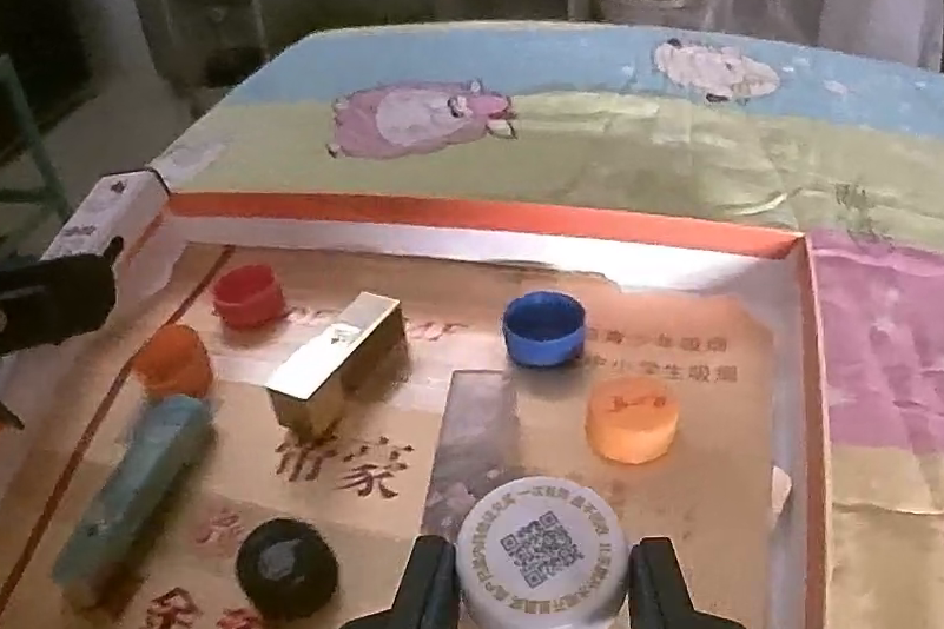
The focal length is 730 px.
**To get to the cartoon sheep cloth at column 395, row 118, which way along the depth axis does the white QR-code cap at column 539, row 549 move, closer to the camera or farther from it?**
farther

**Tell me if the black round lid is up or down from the blue cap at column 546, row 325 in this photo.**
down

**which direction in depth does the blue cap at column 546, row 325 travel to get to the cartoon sheep cloth at column 395, row 118: farther from the camera or closer to it?**
farther

**Judging by the photo, is the white QR-code cap at column 539, row 549 more to the left or more to the right than the black round lid?**
right

**Imagine the robot picked up the white QR-code cap at column 539, row 549 and placed it at the black round lid. Would it have moved the object closer to the camera or farther from the camera?**
farther

**in the image, relative to the cartoon sheep cloth at column 395, row 118, is the white QR-code cap at column 539, row 549 left or right?**
right

